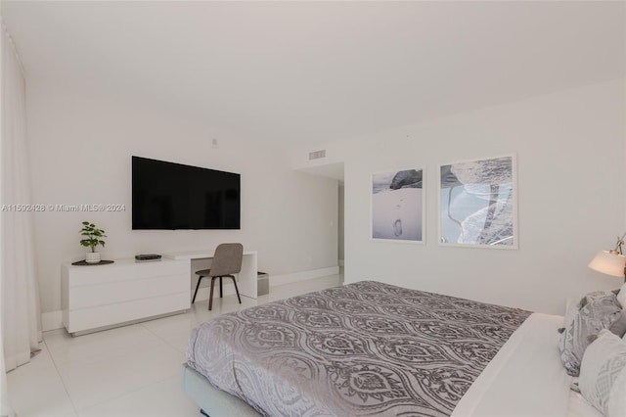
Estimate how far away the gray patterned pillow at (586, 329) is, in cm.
132.9
